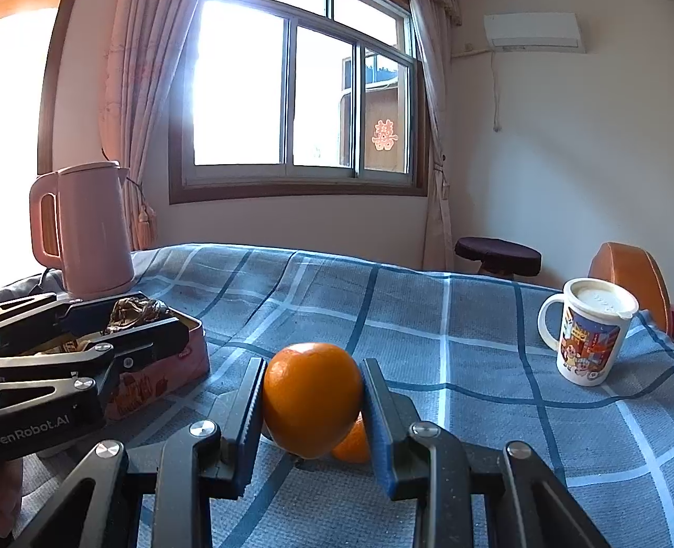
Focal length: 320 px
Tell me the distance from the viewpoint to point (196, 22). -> Seen from the camera, point (196, 22) lies at a depth of 951 mm.
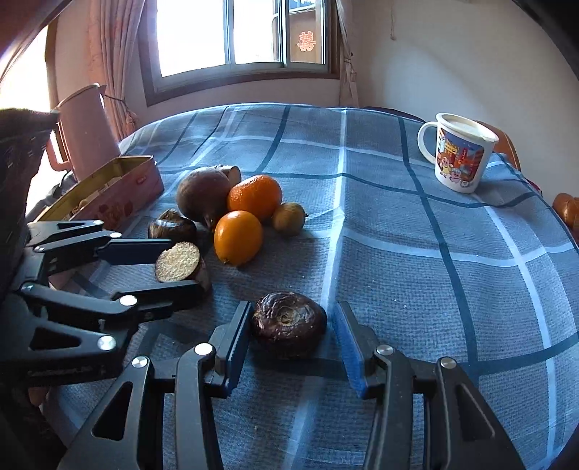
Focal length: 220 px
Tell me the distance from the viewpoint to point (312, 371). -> Seen from the camera, point (312, 371) lies at a depth of 100 mm.
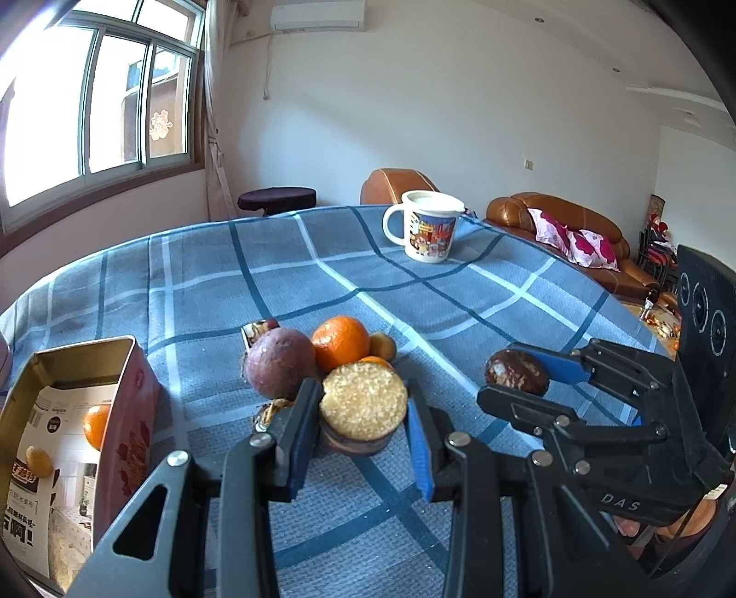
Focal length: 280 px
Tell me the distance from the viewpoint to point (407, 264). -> Seen from the camera, point (407, 264) lies at a depth of 417 mm.
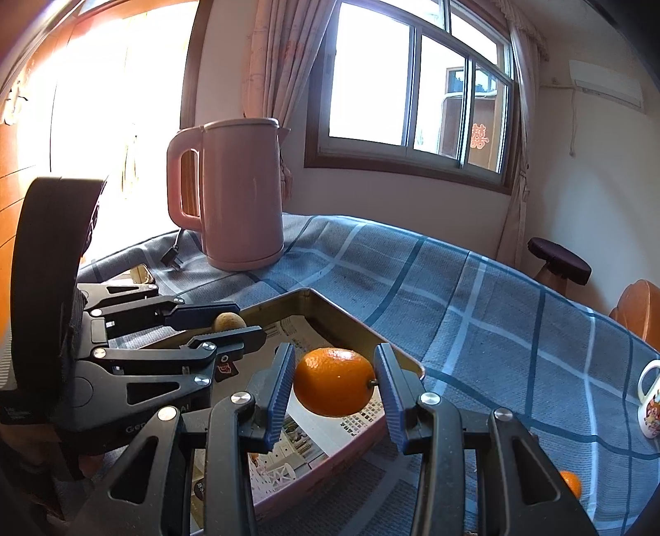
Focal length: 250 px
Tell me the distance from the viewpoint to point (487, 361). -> Seen from the camera, point (487, 361) lies at a depth of 228 mm.
